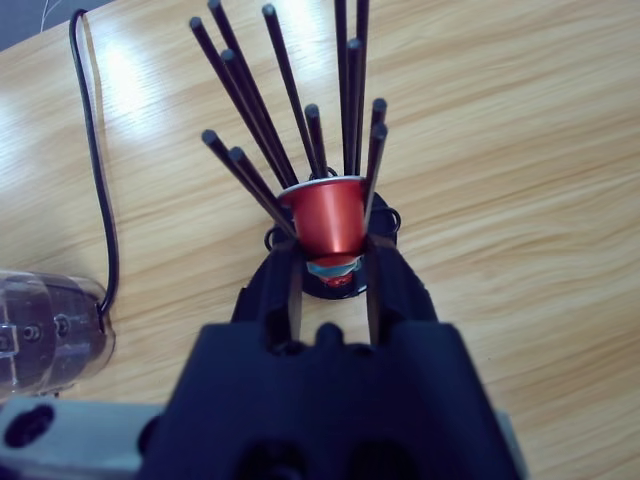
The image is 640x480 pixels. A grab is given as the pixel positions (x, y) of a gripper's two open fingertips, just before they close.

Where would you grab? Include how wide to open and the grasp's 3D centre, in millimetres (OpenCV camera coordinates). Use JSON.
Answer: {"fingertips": [[232, 217], [289, 165]], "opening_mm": 30, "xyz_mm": [-26, -25, 117]}

